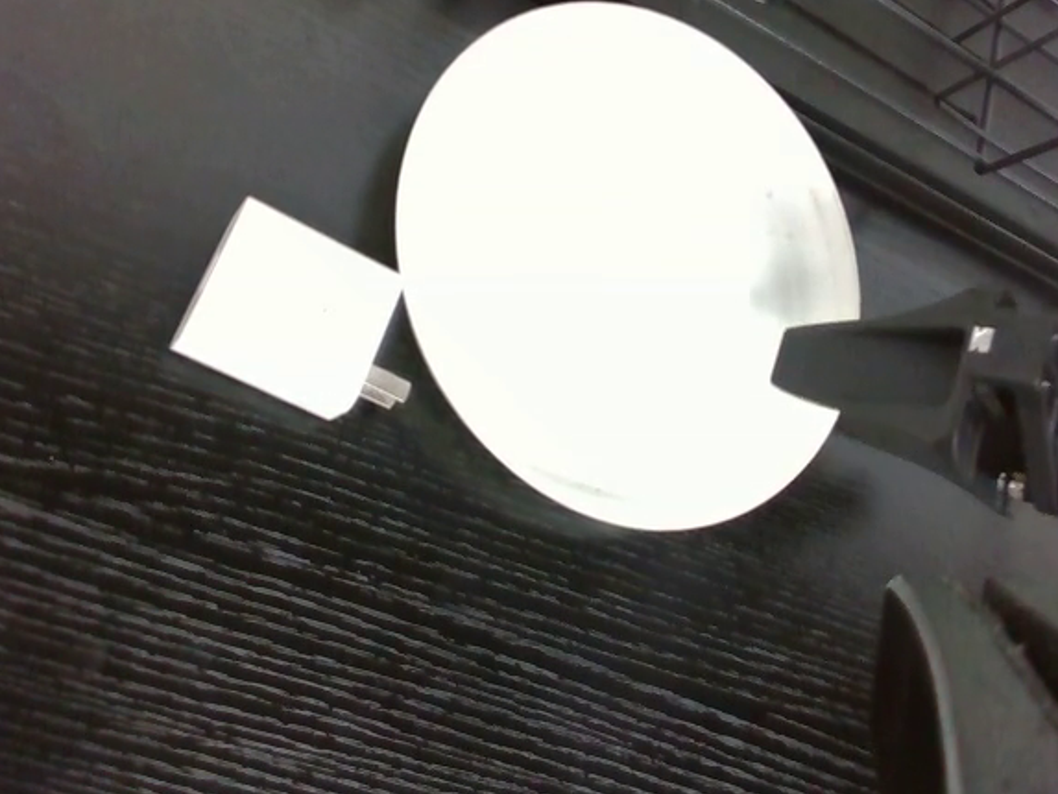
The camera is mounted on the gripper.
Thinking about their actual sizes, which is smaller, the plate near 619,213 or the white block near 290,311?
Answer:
The white block.
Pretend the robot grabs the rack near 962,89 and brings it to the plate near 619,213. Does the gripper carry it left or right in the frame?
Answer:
Left.
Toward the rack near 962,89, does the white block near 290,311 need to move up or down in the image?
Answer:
Up.
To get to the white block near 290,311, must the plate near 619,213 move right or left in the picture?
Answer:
Left.
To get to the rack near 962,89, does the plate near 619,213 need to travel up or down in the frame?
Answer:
Up.
